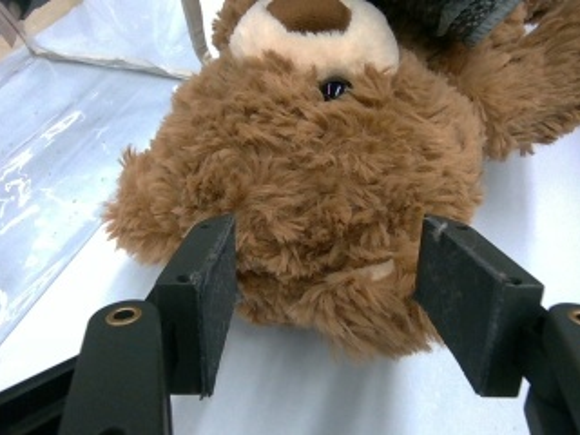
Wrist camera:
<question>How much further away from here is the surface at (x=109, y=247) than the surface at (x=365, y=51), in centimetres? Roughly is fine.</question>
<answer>9</answer>
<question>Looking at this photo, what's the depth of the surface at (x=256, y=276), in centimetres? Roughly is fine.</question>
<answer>14</answer>
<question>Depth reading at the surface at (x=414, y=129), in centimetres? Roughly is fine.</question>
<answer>13</answer>
